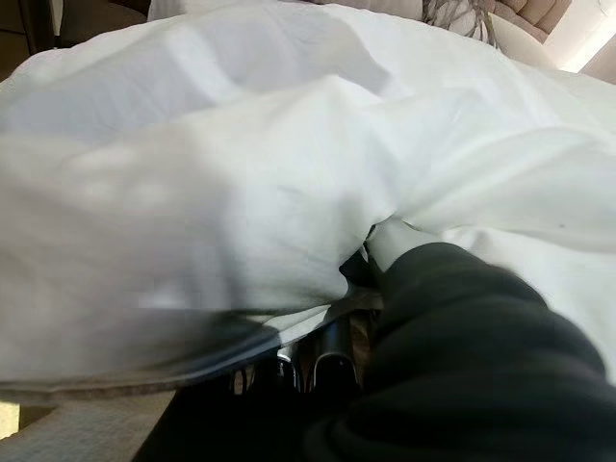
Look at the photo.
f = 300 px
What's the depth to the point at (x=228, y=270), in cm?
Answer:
6.5 cm
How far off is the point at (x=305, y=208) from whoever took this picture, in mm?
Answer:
67 mm
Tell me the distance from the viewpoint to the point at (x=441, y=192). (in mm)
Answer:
83 mm
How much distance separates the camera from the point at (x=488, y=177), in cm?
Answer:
8.3 cm
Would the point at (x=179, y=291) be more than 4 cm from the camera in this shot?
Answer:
yes
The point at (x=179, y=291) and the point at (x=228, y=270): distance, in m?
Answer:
0.012 m
